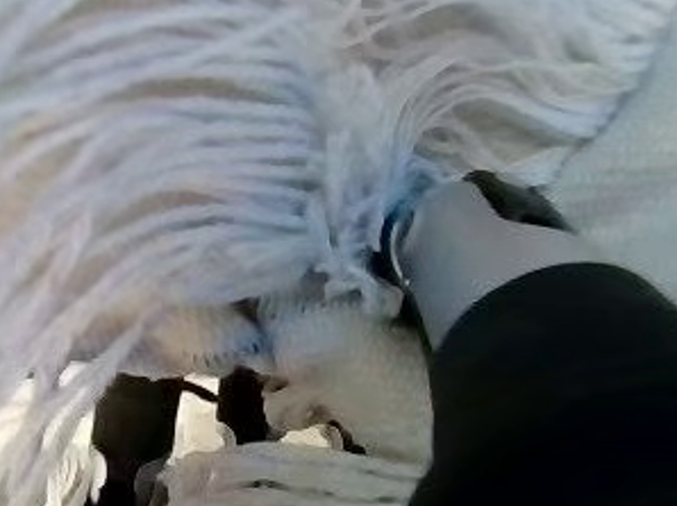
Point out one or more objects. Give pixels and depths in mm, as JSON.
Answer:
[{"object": "cushion", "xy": [151, 41], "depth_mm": 96}]

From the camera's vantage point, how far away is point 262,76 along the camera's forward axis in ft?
0.317

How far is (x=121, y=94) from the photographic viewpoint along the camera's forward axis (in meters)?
0.096

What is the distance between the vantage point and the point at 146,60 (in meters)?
0.096

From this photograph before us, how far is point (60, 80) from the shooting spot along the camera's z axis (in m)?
0.096

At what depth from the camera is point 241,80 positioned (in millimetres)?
96
